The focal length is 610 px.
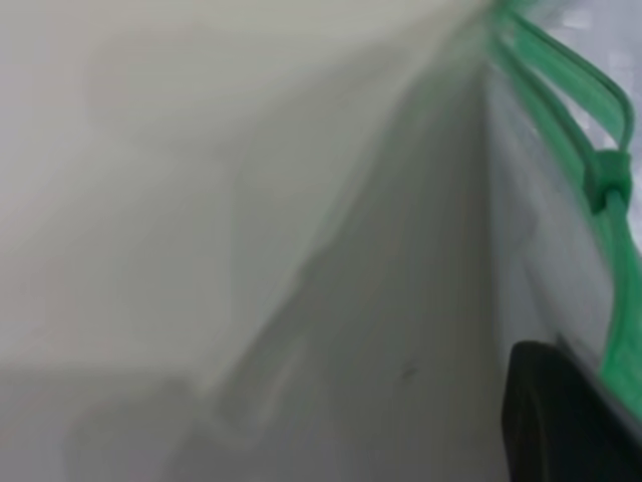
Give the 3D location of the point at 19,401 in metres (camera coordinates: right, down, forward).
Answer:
(-0.067, 0.033, 0.136)

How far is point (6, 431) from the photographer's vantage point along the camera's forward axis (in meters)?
0.13

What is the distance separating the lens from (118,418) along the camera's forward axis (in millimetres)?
145

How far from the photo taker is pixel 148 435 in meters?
0.15

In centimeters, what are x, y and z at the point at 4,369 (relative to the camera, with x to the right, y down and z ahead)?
(-7.1, 2.6, 13.5)

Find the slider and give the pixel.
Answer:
[609, 181]

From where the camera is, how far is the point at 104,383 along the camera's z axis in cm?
14.6

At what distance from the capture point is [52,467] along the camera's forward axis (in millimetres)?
136

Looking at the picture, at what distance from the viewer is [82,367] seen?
14.4cm

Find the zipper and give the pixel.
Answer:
(561,90)

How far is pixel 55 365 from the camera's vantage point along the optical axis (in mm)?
141

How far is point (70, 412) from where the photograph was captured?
14.0 cm
